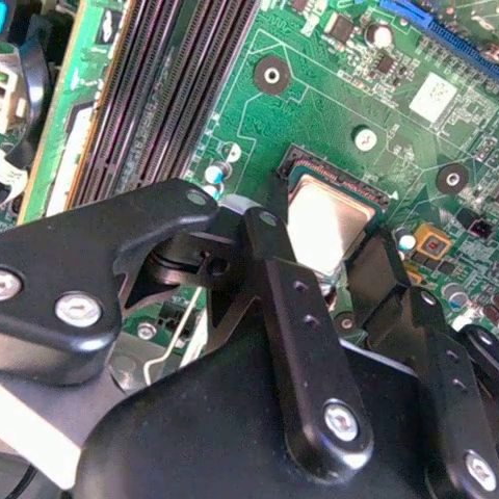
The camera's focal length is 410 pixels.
the white label at (436,94)_width: 1 centimeter
lens-to-white label at (436,94) distance: 14 centimeters
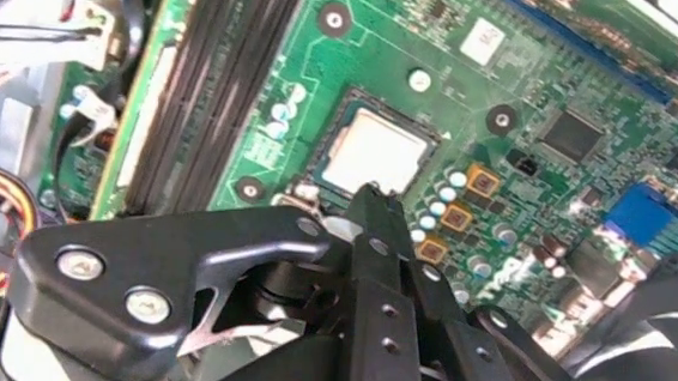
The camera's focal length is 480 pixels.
lens-to-white label at (485,38) distance: 17 centimeters
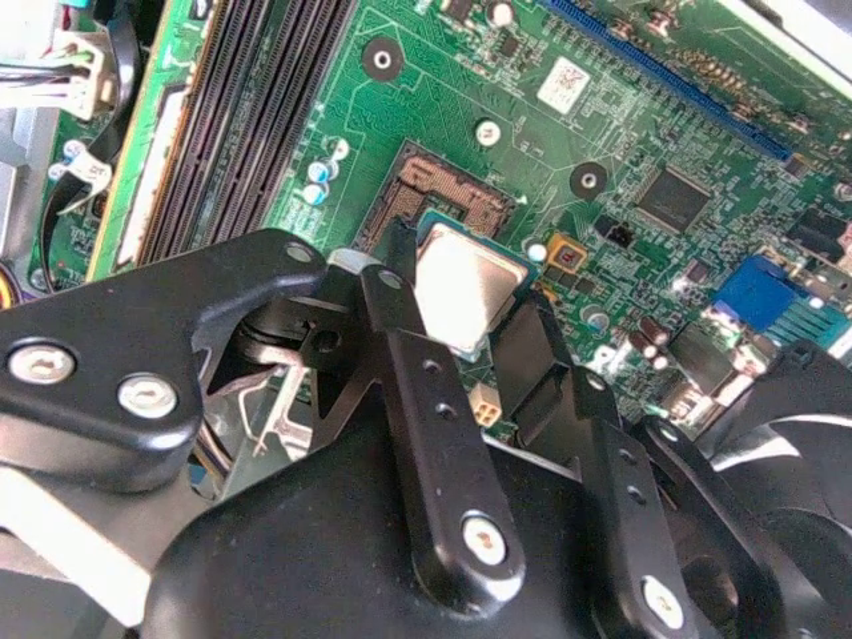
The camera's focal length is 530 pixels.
lens-to-white label at (566,80) distance: 16 centimeters
